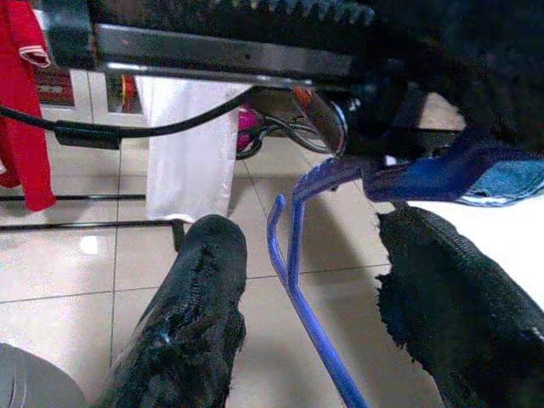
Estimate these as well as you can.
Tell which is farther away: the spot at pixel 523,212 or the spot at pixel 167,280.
the spot at pixel 523,212
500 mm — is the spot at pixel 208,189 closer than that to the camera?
no
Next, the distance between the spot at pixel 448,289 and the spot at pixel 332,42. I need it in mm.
roughly 53 mm
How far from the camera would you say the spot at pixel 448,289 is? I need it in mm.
roughly 69 mm
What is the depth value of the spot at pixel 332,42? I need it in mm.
roughly 62 mm
